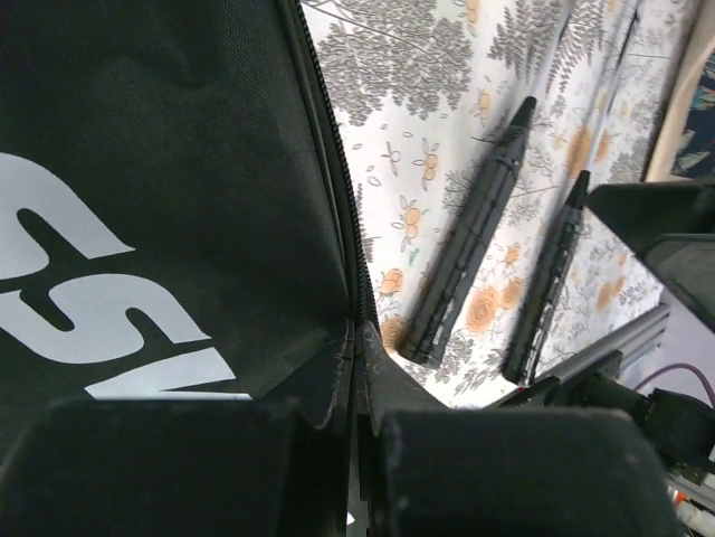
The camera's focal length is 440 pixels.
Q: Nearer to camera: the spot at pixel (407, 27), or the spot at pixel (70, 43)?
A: the spot at pixel (70, 43)
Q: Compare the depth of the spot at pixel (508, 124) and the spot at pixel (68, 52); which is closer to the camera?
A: the spot at pixel (68, 52)
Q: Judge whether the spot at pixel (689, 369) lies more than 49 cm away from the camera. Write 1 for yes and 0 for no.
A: 1
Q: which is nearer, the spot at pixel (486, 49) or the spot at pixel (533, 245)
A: the spot at pixel (486, 49)
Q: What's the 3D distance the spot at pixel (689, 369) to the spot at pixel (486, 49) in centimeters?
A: 74.3 cm
